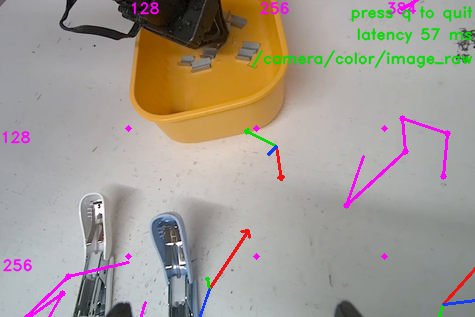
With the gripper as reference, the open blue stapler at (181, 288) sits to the left.
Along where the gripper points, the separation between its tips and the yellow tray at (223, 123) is 0.216 metres.
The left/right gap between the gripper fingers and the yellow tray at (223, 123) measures 0.006 metres to the left.
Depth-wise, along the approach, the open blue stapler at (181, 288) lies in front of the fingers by 0.115 metres.
